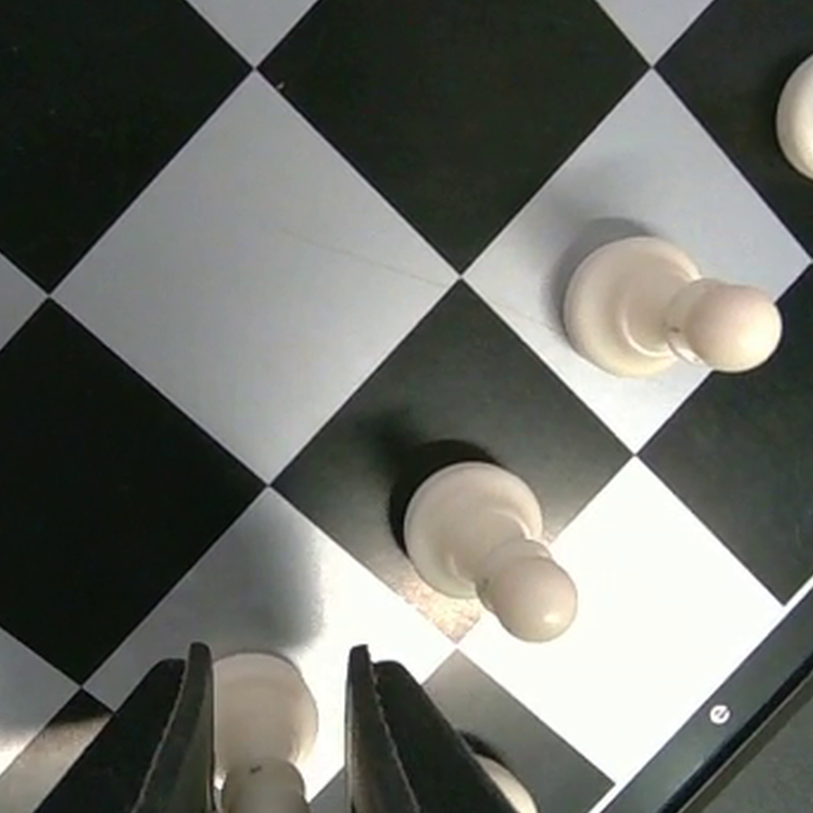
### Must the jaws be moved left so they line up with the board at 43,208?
yes

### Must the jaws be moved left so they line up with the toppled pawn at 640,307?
no

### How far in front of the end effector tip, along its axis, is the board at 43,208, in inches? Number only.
0.8

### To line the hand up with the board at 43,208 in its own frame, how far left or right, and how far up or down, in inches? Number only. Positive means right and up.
-1.0, 1.8

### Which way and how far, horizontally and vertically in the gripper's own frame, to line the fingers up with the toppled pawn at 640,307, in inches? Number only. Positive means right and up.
1.5, 1.4

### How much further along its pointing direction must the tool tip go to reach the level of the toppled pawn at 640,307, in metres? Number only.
0.021

